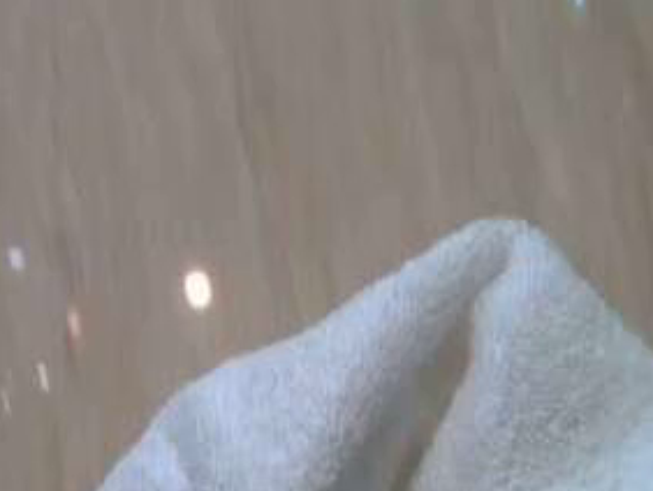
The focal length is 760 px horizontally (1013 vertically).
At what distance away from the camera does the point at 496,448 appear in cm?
19.9

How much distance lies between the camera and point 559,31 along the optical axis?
29.2 cm

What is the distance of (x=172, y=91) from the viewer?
288 millimetres

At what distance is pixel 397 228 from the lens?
0.898 ft

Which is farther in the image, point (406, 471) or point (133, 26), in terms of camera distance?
point (133, 26)

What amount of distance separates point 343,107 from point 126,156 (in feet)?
0.271

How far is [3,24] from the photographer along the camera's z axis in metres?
0.297

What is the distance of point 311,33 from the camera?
0.965 ft

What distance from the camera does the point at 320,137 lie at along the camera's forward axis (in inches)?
11.11

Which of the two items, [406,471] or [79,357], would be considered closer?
[406,471]

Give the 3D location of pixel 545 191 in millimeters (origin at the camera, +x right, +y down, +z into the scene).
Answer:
(75, -14, 277)

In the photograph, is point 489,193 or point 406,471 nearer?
point 406,471

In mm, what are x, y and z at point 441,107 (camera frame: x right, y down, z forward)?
(40, -37, 285)

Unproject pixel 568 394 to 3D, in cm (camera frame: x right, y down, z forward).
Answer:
(6.1, 2.9, 20.1)

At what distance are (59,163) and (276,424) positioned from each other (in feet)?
0.459

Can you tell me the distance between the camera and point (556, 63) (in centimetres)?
28.8

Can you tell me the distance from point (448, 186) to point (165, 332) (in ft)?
0.354

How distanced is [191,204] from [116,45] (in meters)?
0.061

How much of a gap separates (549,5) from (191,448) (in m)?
0.186

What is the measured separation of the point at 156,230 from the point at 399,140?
92 millimetres

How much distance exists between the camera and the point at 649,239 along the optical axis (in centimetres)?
27.1
